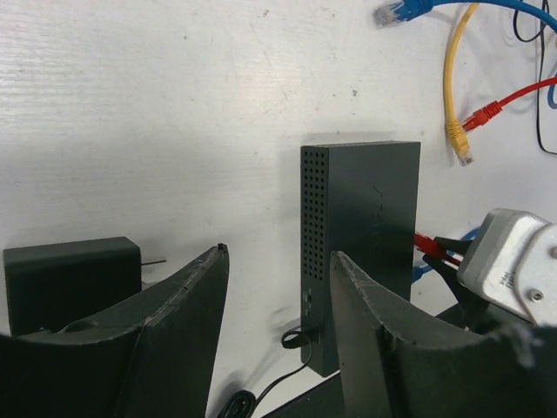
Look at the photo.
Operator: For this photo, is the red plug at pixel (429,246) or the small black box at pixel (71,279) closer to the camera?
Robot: the small black box
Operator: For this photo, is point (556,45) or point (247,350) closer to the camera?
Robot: point (247,350)
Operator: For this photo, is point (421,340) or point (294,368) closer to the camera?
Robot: point (421,340)
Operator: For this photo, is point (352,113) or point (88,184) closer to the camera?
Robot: point (88,184)
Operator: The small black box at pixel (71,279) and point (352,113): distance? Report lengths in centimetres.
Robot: 20.3 cm
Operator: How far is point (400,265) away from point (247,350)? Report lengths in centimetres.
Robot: 13.4 cm
